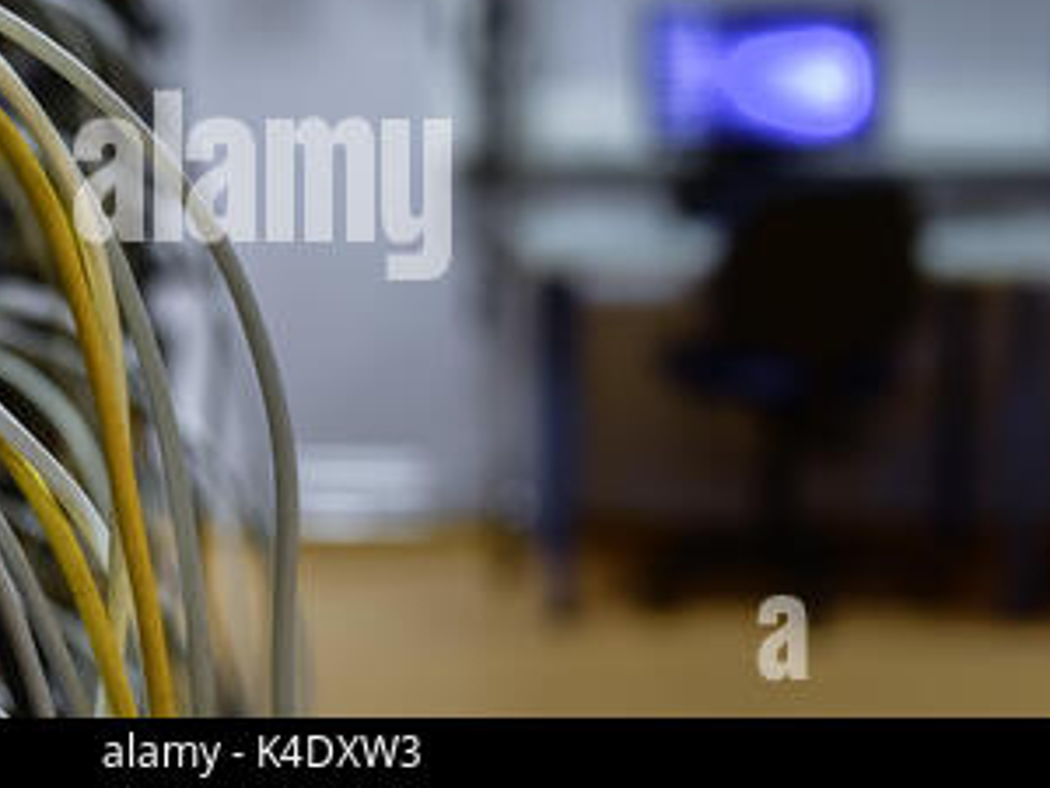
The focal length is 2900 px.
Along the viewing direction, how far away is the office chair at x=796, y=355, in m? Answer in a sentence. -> From where the picture was taken, the office chair at x=796, y=355 is about 5.032 m away.
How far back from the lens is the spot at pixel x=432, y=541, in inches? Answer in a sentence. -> The distance from the camera to the spot at pixel x=432, y=541 is 226.8 in.
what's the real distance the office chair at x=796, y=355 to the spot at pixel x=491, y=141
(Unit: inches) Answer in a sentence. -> In the real scene, the office chair at x=796, y=355 and the spot at pixel x=491, y=141 are separated by 37.7 in, point to point.
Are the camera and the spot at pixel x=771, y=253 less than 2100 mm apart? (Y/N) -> N
